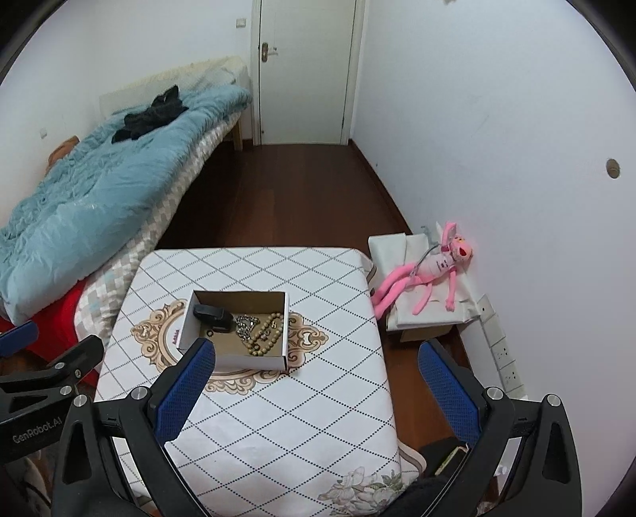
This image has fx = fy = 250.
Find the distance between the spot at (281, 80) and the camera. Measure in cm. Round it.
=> 164 cm
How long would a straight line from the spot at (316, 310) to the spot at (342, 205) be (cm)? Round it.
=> 114 cm
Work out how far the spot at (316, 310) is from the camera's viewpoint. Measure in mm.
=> 479 mm
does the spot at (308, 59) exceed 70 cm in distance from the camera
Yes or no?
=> Yes
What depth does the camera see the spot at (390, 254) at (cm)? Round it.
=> 94 cm
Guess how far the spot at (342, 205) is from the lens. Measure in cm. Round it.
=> 150 cm
